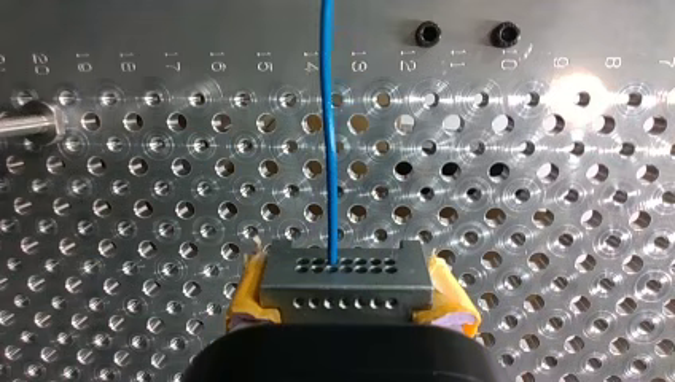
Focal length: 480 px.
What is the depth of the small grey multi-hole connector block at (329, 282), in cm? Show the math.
Actual size ≈ 3.9 cm
Edge pixels: (261, 282), (430, 282)
Size in pixels = 430 − 261 = 169 px
Depth = focal length × actual size ÷ size in pixels = 480 × 3.9 ÷ 169 = 11.1 cm
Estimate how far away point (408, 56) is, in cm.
19.7
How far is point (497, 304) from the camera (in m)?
0.22
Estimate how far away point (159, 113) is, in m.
0.21
